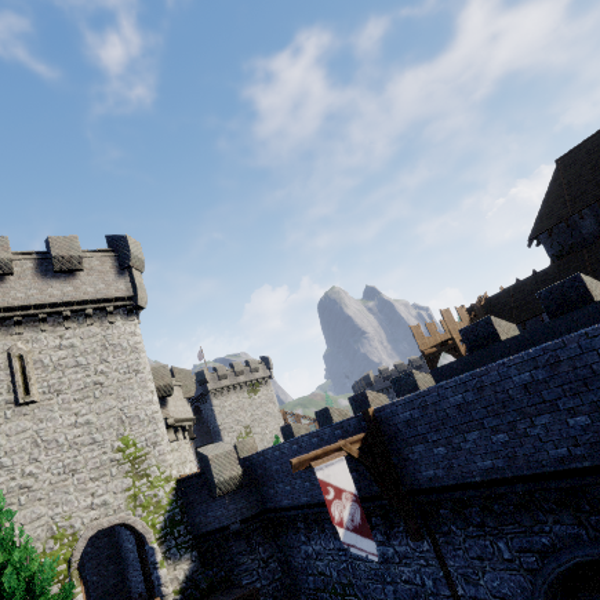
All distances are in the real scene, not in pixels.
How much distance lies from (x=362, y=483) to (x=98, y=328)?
14331 millimetres

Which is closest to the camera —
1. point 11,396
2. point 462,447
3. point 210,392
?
point 462,447

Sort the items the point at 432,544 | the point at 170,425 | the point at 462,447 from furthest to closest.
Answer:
the point at 170,425, the point at 432,544, the point at 462,447

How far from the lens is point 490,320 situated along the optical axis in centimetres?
1533

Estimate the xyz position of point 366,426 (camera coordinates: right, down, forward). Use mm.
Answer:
(2108, 4179, 14297)

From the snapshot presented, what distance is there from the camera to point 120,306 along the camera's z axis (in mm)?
21953

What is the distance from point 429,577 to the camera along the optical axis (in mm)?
13385

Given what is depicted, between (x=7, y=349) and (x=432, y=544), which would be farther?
(x=7, y=349)

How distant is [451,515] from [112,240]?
20.0 meters

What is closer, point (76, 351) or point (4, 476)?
point (4, 476)

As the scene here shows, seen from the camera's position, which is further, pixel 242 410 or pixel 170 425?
pixel 242 410

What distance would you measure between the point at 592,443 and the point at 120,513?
17.4 meters

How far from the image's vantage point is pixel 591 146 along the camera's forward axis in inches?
1426

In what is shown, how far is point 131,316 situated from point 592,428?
19.6m

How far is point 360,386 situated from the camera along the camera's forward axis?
236ft

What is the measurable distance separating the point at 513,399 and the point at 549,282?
28.2 meters

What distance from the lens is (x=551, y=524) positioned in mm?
10478

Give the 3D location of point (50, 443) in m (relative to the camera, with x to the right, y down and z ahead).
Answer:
(-10.60, 6.11, 17.78)

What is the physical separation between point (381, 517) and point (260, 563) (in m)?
8.06

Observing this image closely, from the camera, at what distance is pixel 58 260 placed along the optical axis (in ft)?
67.7

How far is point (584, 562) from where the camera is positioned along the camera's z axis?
975 cm

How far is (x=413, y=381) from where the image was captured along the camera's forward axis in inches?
711

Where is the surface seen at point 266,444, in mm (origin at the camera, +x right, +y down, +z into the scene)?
(-4590, 19553, 57873)
